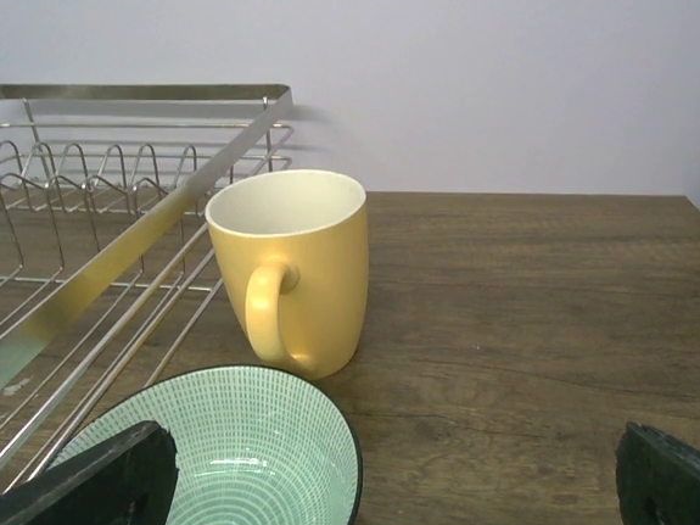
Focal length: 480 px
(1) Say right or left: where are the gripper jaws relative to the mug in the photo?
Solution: right
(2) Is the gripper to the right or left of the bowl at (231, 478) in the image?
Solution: right
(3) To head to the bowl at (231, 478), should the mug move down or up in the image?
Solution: down
